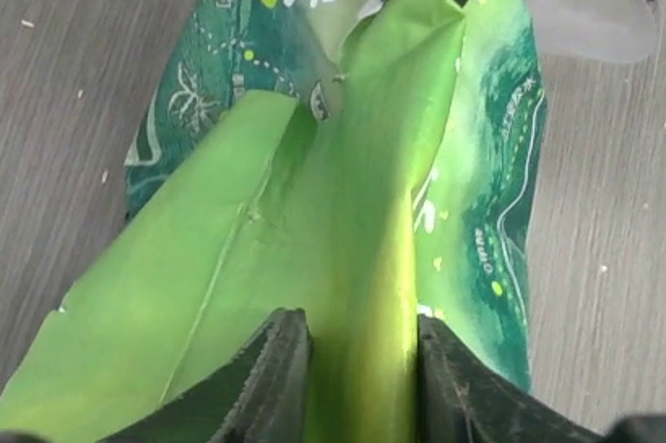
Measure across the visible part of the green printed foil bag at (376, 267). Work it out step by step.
Real span ≈ 14.6 cm
Edge pixels: (132, 147), (526, 341)
Span in the image = sqrt((526 - 132)^2 + (341 - 147)^2) = 439 px
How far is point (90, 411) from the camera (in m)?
0.14
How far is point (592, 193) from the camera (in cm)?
36.3
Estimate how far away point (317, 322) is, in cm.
14.7
